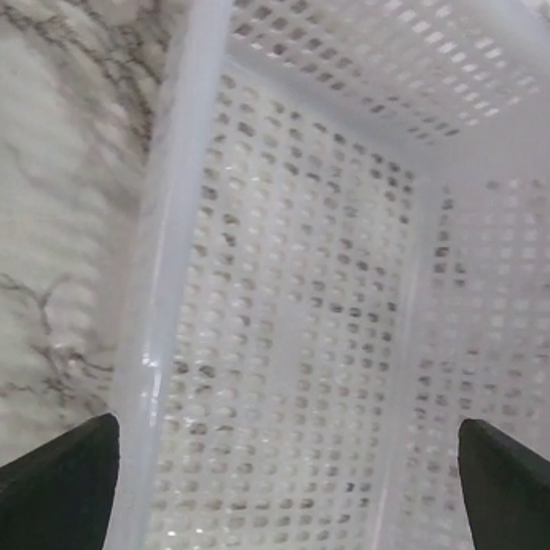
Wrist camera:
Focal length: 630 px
(1) How far sideways must you move the gripper to be aligned with the white basket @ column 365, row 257? Reply in plain English.
Solution: Measured left/right from the fingertips, the white basket sits 3.8 centimeters right.
(2) How far does the hand have to reach forward to get level with the white basket? Reply in plain English.
Solution: Moving straight along its axis, the tool tip reaches the level of the white basket after 21.4 centimeters.
